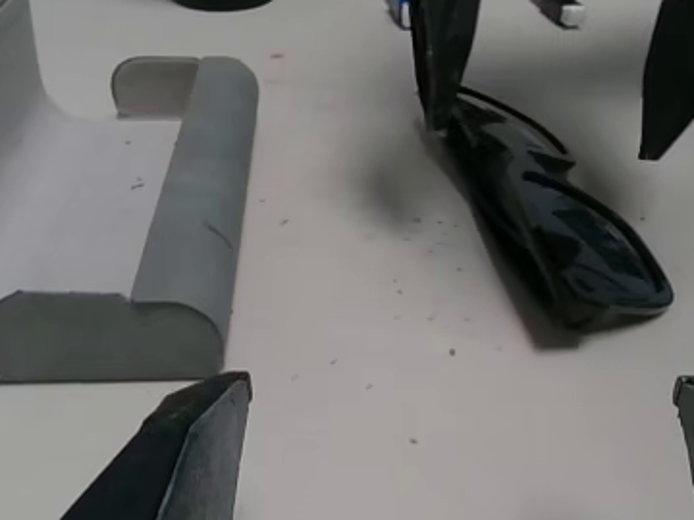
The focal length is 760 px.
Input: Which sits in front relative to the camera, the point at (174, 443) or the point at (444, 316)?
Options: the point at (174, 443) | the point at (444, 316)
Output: the point at (174, 443)
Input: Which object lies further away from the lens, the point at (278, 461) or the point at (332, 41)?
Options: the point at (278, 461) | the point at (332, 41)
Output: the point at (332, 41)
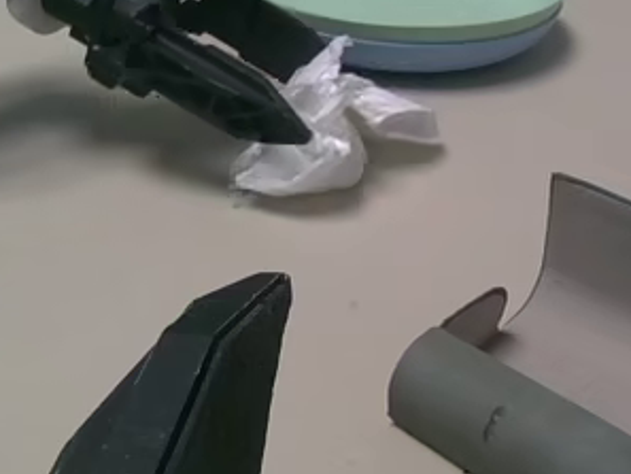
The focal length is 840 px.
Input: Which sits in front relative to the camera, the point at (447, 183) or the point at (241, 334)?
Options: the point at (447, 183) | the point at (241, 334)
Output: the point at (241, 334)
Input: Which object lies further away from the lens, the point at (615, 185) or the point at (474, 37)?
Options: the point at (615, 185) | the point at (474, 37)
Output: the point at (474, 37)
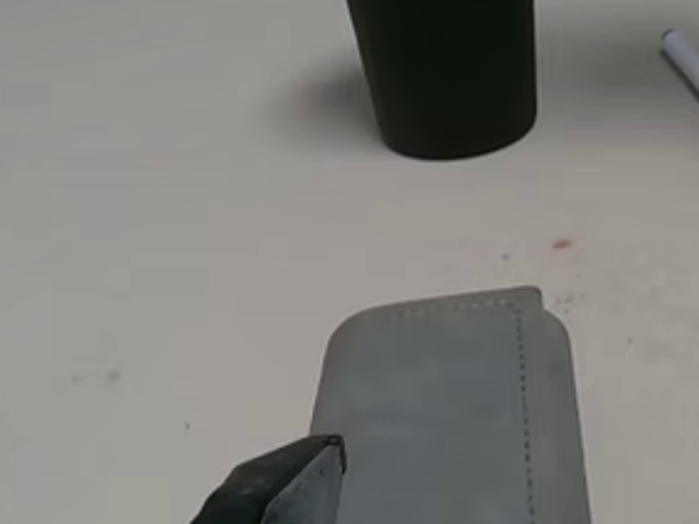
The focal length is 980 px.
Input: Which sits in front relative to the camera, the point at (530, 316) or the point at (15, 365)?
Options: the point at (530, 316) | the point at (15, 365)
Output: the point at (530, 316)
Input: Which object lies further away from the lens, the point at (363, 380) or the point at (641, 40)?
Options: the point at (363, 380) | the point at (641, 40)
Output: the point at (641, 40)
